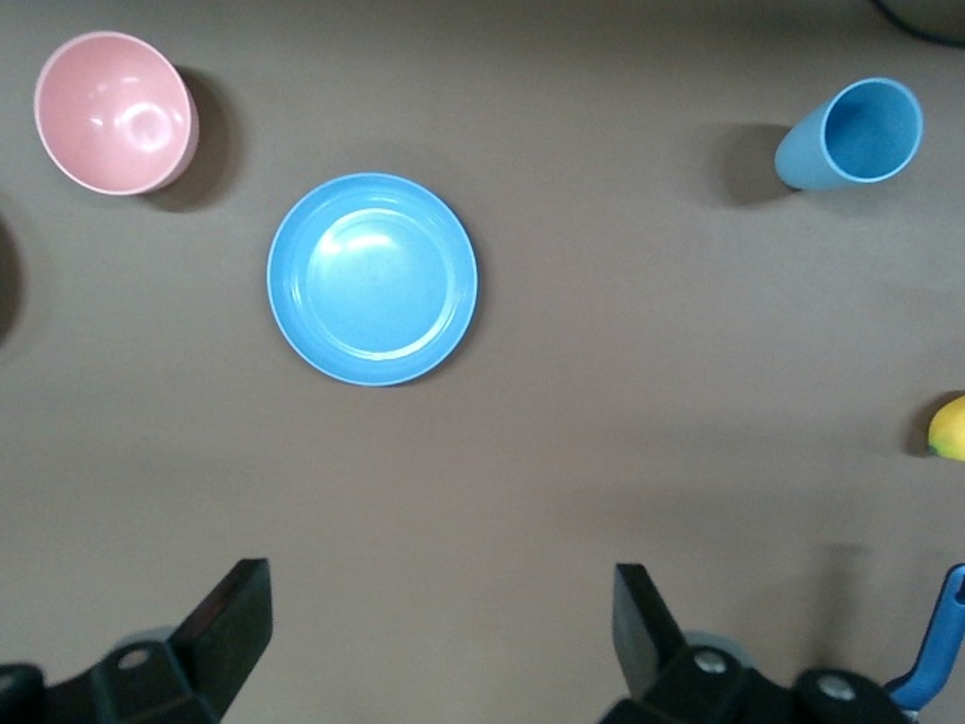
Input: How far forward is the blue plate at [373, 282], measured from the fingertips along where the gripper points? Tell me briefly.
Output: About 16.4 inches.
Input: What is the two-direction offset between the gripper axis and the blue plate? Answer in a sentence.
Output: The offset is 3.7 inches to the left and 3.6 inches up.
